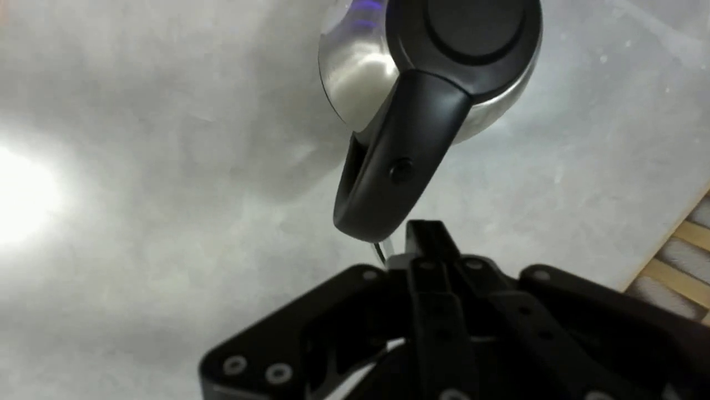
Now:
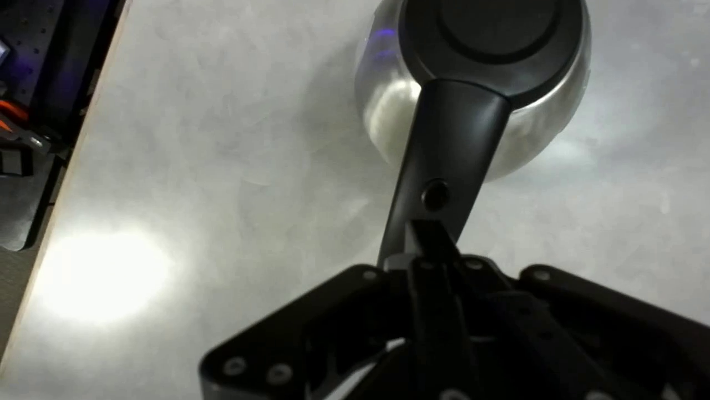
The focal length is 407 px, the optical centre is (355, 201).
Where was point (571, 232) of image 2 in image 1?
[484, 192]
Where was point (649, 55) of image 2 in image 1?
[571, 46]
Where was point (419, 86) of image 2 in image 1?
[397, 71]
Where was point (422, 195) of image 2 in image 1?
[391, 171]
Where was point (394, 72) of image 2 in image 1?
[374, 47]
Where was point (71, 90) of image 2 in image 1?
out of view
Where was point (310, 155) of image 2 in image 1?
[260, 96]
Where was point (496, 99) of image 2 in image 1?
[462, 95]
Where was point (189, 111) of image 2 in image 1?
[127, 29]
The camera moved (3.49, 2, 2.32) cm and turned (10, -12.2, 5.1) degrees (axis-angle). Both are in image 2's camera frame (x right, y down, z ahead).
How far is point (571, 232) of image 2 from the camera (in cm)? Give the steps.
Match in image 1: (484, 192)
Lens distortion: small
With the camera's turn undone = (484, 192) rotated by (-10, 12.2, -5.1) degrees = (592, 249)
Shift in x = 592 - 571 = 21 px
Pixels from centre = 592 - 355 = 237 px
Depth = (focal length × move right - pixels from centre × move ahead) / shift = (407 × 3.49 - 237 × 2.32) / 21 = (1420.43 - 549.84) / 21 = 870.59 / 21 = 41.5 cm
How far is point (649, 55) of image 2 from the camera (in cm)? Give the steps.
Match in image 1: (571, 46)
Lens distortion: small
With the camera's turn undone = (571, 46) rotated by (-10, 12.2, -5.1) degrees = (667, 83)
Shift in y = 83 - 55 = 28 px
Pixels from centre = 83 - 201 = -118 px
Depth = (focal length × move down - pixels from centre × move ahead) / shift = (407 × 2 - (-118) × 2.32) / 28 = (814 - (-273.76)) / 28 = 1087.76 / 28 = 38.8 cm
